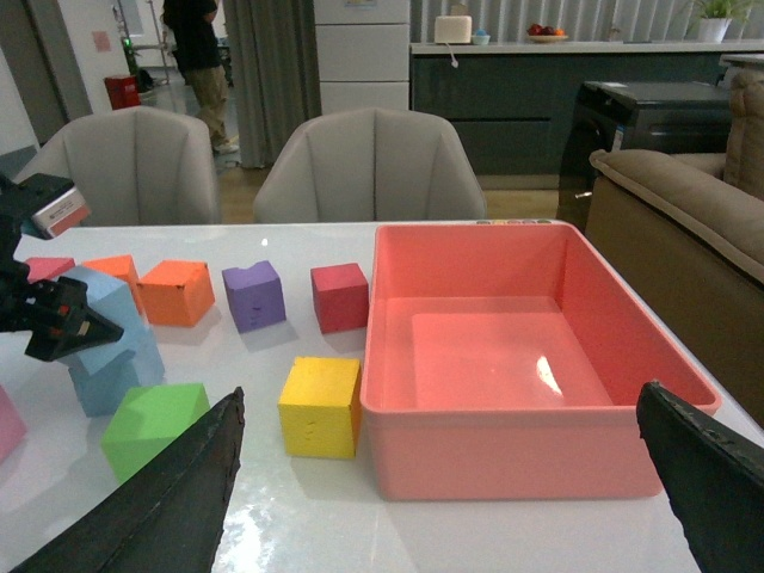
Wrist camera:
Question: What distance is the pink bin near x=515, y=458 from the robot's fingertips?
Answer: 11in

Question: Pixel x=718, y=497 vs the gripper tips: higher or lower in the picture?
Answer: lower

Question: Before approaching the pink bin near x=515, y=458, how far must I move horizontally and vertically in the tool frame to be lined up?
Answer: right: 3in and down: 8in

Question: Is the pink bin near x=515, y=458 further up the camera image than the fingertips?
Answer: no

